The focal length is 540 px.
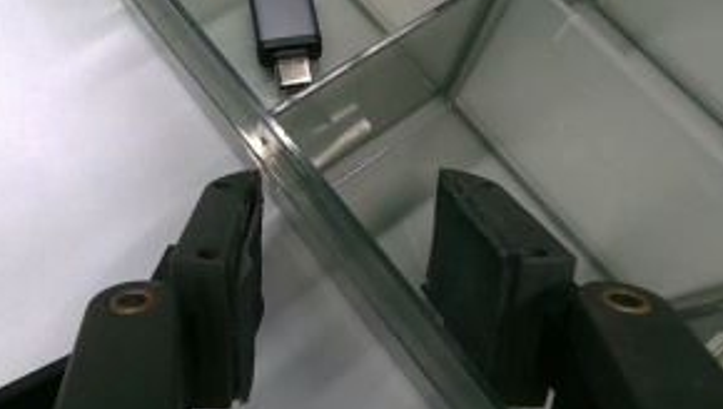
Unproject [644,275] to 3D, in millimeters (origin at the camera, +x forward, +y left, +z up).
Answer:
(107, -53, -14)

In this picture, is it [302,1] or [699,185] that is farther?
[302,1]

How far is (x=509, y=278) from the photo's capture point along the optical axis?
0.064 m

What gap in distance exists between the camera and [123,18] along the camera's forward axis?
124 millimetres

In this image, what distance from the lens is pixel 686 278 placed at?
3.89 inches

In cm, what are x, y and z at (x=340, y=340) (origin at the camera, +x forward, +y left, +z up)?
(10.5, 0.4, -2.7)

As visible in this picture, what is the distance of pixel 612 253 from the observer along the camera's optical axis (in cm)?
11.2

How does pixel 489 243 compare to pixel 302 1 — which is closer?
pixel 489 243

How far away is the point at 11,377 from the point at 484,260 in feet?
0.290

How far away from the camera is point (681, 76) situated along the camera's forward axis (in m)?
0.134

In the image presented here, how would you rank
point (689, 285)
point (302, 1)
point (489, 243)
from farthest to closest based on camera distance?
point (302, 1)
point (689, 285)
point (489, 243)

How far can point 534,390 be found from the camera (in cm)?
6.7

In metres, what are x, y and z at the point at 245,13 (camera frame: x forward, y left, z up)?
(0.128, 0.028, 0.046)

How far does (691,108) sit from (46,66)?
15.0cm

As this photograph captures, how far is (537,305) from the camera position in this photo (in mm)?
64

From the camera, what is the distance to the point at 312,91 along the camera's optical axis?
7.7 centimetres

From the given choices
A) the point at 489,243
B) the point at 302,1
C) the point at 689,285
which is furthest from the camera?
the point at 302,1

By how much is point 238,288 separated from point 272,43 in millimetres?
72

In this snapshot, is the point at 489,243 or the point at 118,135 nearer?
the point at 489,243

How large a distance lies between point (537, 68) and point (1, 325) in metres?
0.110

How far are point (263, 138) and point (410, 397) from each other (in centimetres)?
5.9

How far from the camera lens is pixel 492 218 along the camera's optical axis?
0.240ft
